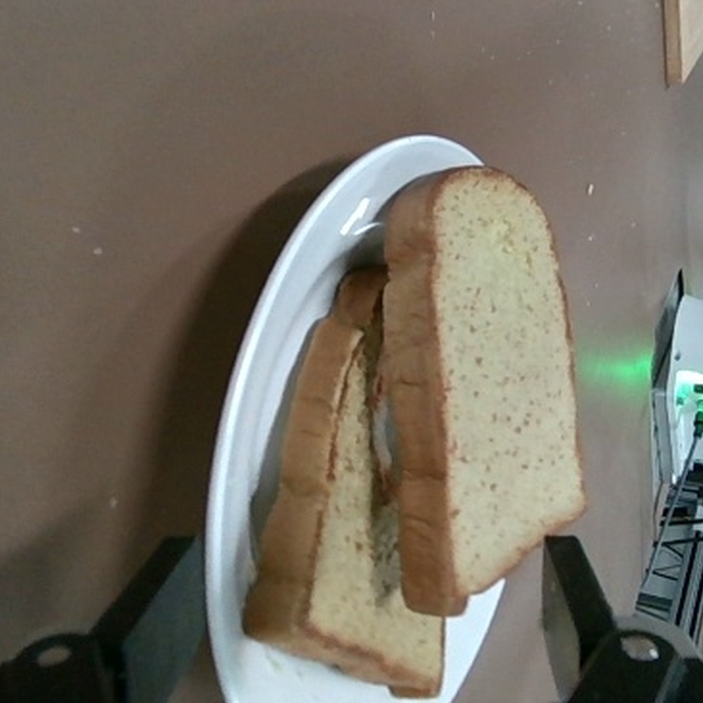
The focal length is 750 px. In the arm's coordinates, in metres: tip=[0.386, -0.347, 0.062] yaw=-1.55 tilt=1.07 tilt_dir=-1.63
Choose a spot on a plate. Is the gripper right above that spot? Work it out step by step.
Plate: at (279, 692)
Going straight down, the gripper lands at: (146, 499)
Gap right in the picture ≈ 0.024 m
Gap up in the picture ≈ -0.066 m
Picture right, in the arm's axes = (cos(yaw), sin(yaw)) = (cos(-1.55), sin(-1.55)) = (0.021, -1.000)
Picture up, in the arm's axes = (-sin(yaw), cos(yaw)) = (1.000, 0.021)
Move = gap right × picture right + gap up × picture up = 0.024 × (0.021, -1.000) + (-0.066) × (1.000, 0.021) = (-0.065, -0.025) m
New position = tip + move = (0.386, -0.347) + (-0.065, -0.025) = (0.321, -0.372) m
Length of the move = √((-0.065)² + (-0.025)²) = 0.070 m
Lined up (within 0.02 m)? 0.070 ≥ 0.02, so no
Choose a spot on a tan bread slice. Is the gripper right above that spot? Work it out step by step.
Tan bread slice: at (479, 360)
Going straight down, the gripper lands at: (146, 499)
Gap right in the picture ≈ 0.096 m
Gap up in the picture ≈ 0.021 m
Picture right, in the arm's axes = (cos(yaw), sin(yaw)) = (cos(-1.55), sin(-1.55)) = (0.021, -1.000)
Picture up, in the arm's axes = (-sin(yaw), cos(yaw)) = (1.000, 0.021)
Move = gap right × picture right + gap up × picture up = 0.096 × (0.021, -1.000) + 0.021 × (1.000, 0.021) = (0.023, -0.096) m
New position = tip + move = (0.386, -0.347) + (0.023, -0.096) = (0.409, -0.443) m
Length of the move = √(0.023² + (-0.096)²) = 0.099 m
Lined up (within 0.02 m)? 0.099 ≥ 0.02, so no
